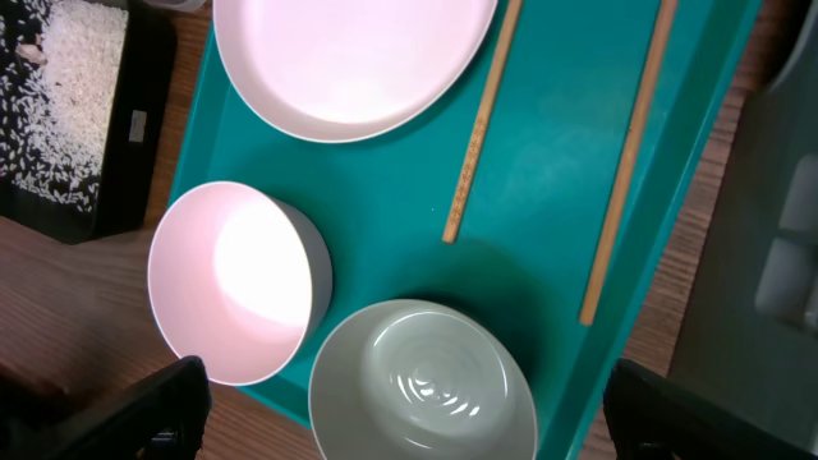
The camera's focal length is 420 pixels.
**For alignment with the smaller plate at (339,65), would you move the gripper left or right?**
left

**Identify whether the bowl at (239,268) is left or right of the gripper in the image.**
left

